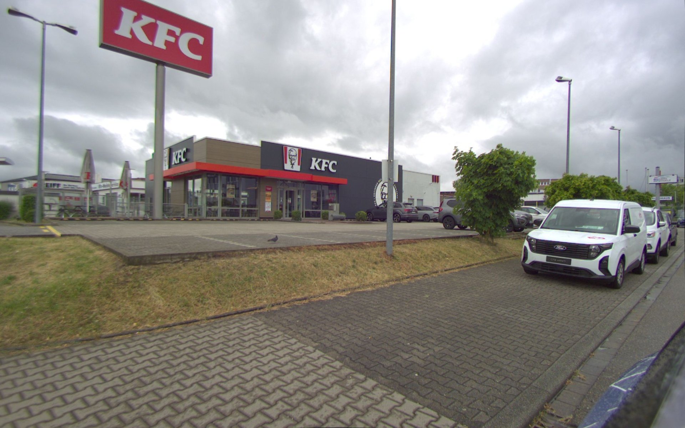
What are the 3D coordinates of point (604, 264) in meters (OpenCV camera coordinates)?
(5.11, 1.01, 6.80)

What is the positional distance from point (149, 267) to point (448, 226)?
15.8 m

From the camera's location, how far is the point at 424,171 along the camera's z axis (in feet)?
133

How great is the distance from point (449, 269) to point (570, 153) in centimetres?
1320

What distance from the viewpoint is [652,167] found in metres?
38.8

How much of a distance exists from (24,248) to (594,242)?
10.8 m

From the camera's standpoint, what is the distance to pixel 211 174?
986 inches

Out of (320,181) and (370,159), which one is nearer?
(320,181)

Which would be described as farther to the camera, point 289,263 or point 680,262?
point 680,262

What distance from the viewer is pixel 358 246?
26.7ft

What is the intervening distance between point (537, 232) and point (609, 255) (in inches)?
52.1

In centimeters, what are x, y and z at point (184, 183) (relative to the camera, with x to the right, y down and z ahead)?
(-1134, -190, 2627)

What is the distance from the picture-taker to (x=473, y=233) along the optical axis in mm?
14156

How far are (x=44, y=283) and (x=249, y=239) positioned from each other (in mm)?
4596

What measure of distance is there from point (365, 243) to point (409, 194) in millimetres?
30964

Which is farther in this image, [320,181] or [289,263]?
[320,181]

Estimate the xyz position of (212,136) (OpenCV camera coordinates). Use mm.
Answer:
(-8335, -4687, 23536)

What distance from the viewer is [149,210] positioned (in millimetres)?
21820

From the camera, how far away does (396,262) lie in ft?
25.6

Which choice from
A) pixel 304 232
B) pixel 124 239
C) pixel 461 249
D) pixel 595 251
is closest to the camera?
pixel 595 251

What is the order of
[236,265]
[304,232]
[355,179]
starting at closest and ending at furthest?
[236,265], [304,232], [355,179]

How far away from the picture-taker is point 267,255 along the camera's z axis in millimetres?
6399

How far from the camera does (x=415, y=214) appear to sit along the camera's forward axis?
29.0 metres
